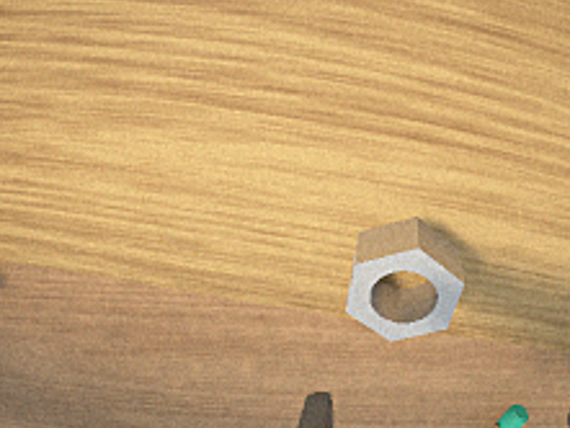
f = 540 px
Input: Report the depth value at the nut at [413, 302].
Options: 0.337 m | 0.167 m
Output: 0.167 m
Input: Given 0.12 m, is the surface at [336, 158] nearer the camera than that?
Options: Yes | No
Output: No
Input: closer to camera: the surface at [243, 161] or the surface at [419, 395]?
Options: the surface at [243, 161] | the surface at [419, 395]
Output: the surface at [243, 161]
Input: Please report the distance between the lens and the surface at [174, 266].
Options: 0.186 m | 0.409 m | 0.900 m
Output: 0.186 m
